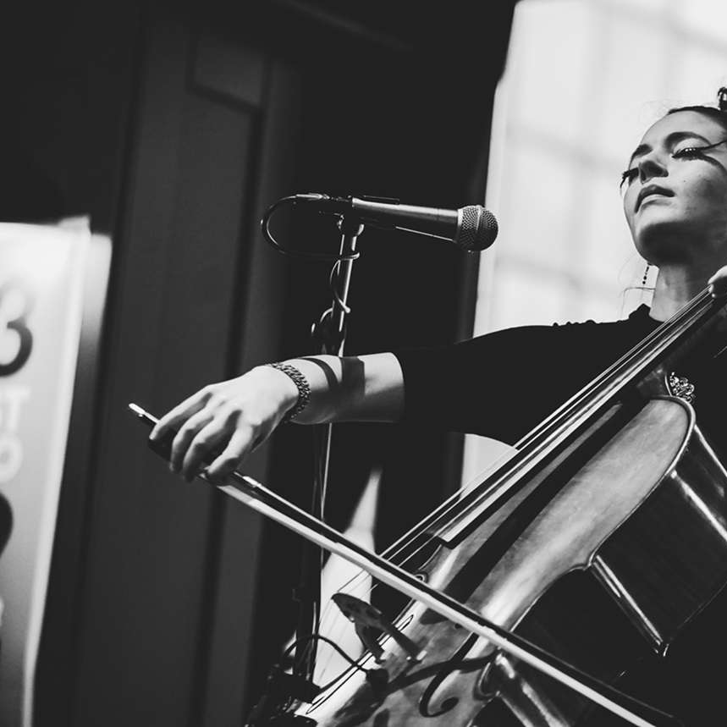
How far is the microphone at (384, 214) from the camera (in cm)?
363.1
